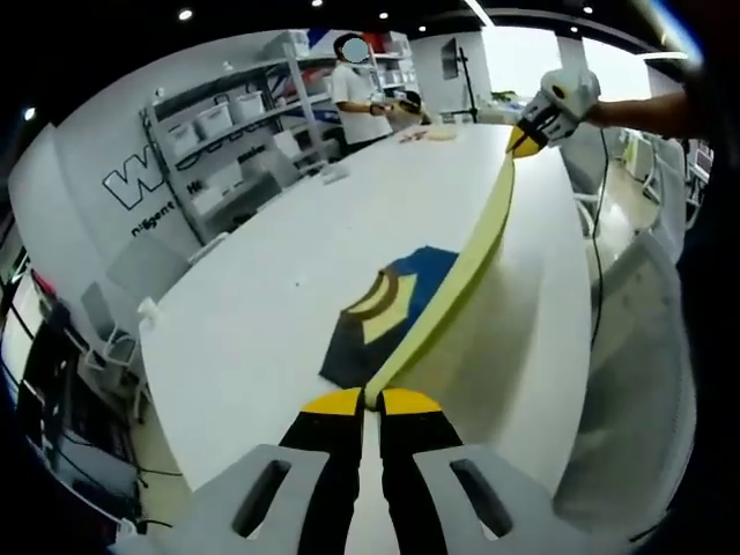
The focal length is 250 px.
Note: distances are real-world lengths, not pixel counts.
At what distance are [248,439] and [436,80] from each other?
5.667 meters

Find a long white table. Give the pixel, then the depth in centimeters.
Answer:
[266,266], 63.2 centimeters

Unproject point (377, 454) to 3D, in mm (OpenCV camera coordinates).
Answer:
(3, 225, 251)

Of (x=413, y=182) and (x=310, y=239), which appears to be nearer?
(x=310, y=239)

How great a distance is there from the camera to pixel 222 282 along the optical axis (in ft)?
2.087

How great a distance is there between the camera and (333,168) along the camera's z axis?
3.496ft

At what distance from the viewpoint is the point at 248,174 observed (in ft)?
6.776

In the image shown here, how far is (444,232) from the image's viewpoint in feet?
1.824

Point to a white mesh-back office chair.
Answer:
(630,382)

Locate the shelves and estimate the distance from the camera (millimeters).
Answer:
(242,126), 1590 millimeters

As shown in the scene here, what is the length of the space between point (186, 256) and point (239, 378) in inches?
91.69

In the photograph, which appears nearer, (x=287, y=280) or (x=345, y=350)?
(x=345, y=350)

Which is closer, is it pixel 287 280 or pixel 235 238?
pixel 287 280

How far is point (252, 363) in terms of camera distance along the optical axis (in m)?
0.399

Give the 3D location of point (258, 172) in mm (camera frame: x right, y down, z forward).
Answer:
(-1110, -993, 2007)

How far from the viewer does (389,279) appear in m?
0.477

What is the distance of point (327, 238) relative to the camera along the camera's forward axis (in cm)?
66.0

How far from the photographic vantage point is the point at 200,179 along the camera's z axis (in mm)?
1908

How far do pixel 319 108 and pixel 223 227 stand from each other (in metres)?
2.052

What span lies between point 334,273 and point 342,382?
0.266 meters
